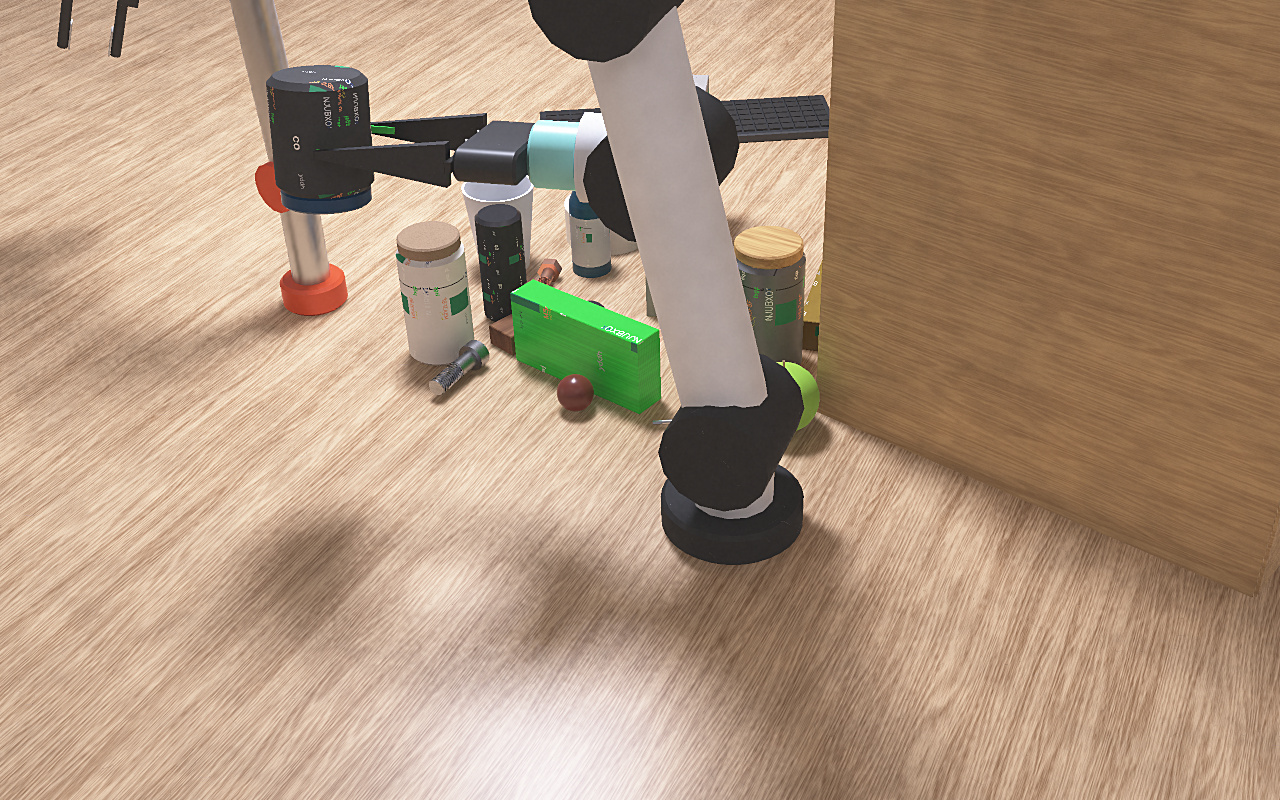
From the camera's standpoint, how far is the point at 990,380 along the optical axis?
1.344m

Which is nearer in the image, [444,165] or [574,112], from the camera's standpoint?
[444,165]

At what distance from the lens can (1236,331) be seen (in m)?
1.156

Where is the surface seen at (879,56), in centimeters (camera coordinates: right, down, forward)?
(21.1, -30.3, 126.1)

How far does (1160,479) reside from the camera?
1269mm

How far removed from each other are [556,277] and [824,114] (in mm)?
585

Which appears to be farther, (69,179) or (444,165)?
(69,179)

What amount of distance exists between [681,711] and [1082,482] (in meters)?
0.445

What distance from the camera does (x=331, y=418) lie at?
5.027 ft

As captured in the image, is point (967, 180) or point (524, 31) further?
point (524, 31)

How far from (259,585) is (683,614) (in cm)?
39.2

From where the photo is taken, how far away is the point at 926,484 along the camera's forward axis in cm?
140.8

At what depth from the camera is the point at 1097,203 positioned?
118.6 centimetres

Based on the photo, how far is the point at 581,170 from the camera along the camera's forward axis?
1.221m

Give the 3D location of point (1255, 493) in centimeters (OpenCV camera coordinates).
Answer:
(52.2, 7.9, 121.2)

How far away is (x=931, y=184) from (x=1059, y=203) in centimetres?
12.4

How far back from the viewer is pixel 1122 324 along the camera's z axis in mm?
1223
